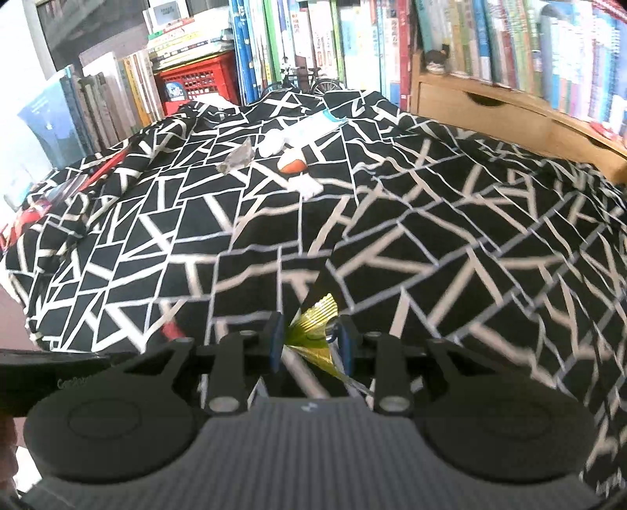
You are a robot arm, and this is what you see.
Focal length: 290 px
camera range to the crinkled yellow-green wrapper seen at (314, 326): 0.13 m.
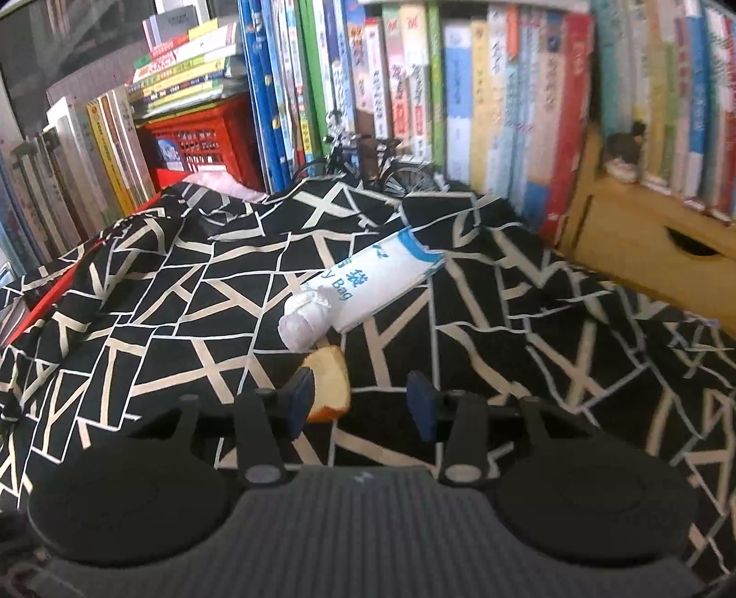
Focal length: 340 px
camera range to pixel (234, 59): 0.30 m.
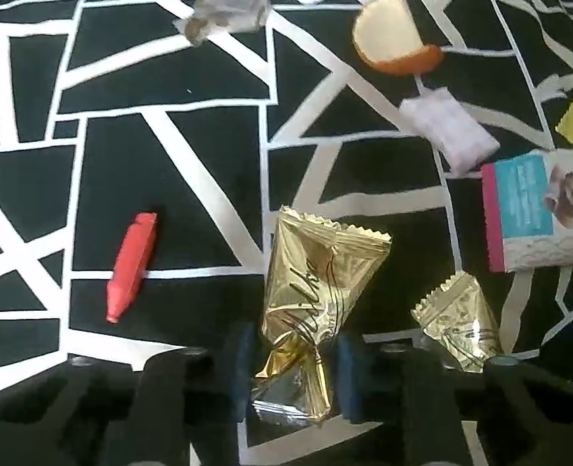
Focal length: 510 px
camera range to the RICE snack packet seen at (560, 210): 0.20 m.
